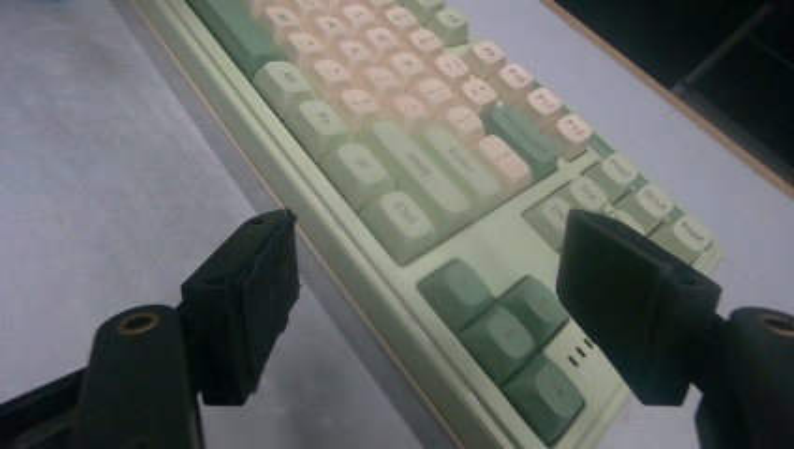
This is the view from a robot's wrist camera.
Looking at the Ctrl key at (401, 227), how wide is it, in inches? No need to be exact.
1
